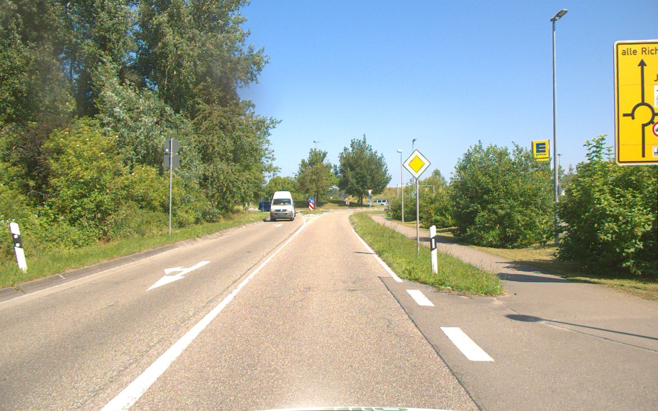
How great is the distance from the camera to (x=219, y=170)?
129 feet

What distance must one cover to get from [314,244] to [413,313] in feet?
39.0

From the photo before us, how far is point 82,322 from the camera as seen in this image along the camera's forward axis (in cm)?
702

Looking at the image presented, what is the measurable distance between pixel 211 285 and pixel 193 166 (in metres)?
24.0

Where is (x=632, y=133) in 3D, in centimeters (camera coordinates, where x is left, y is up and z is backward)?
(-555, 122, -1030)

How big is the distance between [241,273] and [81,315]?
15.0ft

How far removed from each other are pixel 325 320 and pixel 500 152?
17691 mm

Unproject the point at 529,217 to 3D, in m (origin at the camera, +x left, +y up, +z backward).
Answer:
(-7.63, -0.57, -21.59)

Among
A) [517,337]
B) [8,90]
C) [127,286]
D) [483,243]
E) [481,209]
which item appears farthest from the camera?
[8,90]

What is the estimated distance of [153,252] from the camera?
15820 mm

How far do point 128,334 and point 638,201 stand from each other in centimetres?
1098

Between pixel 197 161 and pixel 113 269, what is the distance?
69.6 feet

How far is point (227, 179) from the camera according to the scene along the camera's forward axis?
38725 mm

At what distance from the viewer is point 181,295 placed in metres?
9.08

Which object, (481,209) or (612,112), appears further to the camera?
(481,209)

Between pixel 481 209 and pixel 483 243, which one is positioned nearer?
pixel 483 243

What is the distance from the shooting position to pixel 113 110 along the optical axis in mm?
29658

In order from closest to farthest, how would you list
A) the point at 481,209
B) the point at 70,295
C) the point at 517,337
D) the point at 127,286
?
the point at 517,337 < the point at 70,295 < the point at 127,286 < the point at 481,209

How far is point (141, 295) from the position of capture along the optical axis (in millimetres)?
9008

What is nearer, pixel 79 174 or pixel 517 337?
pixel 517 337

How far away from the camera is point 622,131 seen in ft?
33.9

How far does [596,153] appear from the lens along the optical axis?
46.0 ft

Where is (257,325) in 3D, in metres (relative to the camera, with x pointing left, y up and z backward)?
(0.96, -1.46, -6.87)
